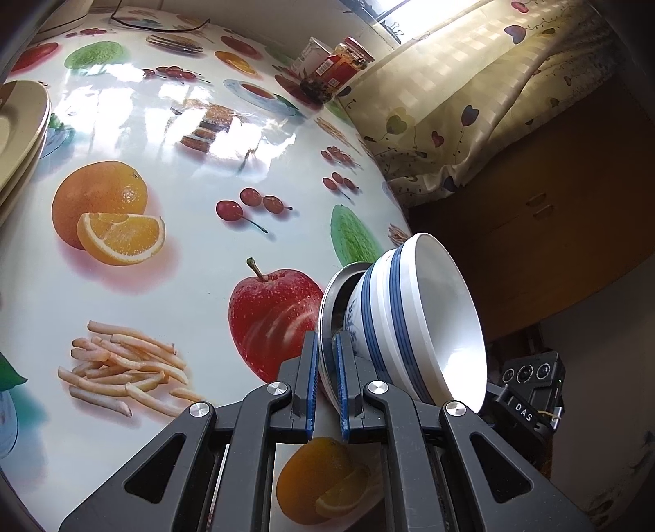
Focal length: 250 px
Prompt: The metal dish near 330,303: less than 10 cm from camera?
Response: no

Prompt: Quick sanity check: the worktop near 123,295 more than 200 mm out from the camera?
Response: no

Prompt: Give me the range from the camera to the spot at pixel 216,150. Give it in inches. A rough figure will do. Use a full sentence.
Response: The distance from the camera to the spot at pixel 216,150 is 7 in.

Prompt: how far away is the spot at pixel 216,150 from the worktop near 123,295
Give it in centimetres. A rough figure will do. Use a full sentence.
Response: As the crow flies, the worktop near 123,295 to the spot at pixel 216,150 is 14 cm.

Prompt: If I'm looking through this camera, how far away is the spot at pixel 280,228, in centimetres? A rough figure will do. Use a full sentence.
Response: Along the camera's viewing axis, the spot at pixel 280,228 is 19 cm out.

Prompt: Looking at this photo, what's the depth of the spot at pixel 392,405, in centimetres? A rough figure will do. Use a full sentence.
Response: The distance from the camera to the spot at pixel 392,405 is 7 cm.

